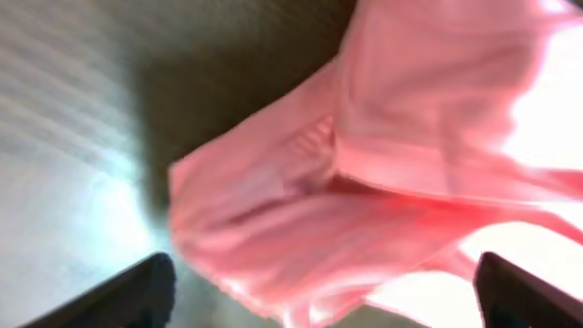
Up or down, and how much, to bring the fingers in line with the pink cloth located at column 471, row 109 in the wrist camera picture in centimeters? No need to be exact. up 4
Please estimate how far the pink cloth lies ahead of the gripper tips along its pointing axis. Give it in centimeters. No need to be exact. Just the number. 3
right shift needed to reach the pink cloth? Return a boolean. true
